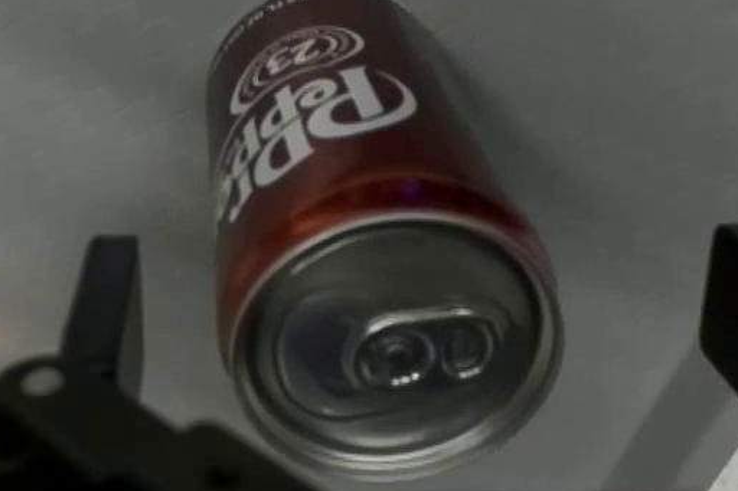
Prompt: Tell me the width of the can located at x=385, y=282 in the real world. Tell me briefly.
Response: Around 1.9 inches across.

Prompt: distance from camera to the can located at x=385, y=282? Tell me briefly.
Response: Its depth is about 6.5 inches.

